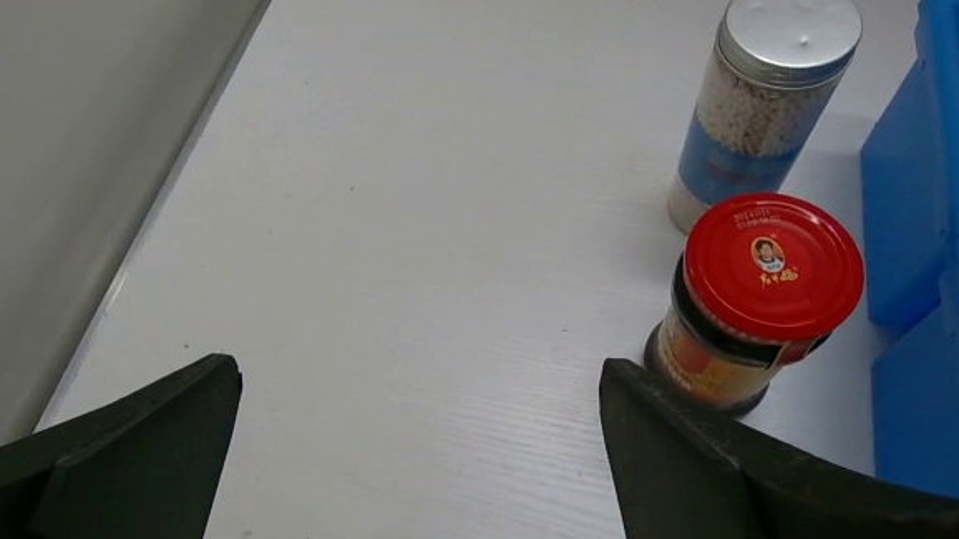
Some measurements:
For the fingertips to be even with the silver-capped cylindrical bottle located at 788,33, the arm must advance 19.1 cm.
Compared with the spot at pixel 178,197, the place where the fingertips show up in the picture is lower.
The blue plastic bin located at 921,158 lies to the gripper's right.
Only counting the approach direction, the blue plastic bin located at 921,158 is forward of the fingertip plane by 18.2 cm.
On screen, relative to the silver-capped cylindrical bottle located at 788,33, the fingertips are lower.
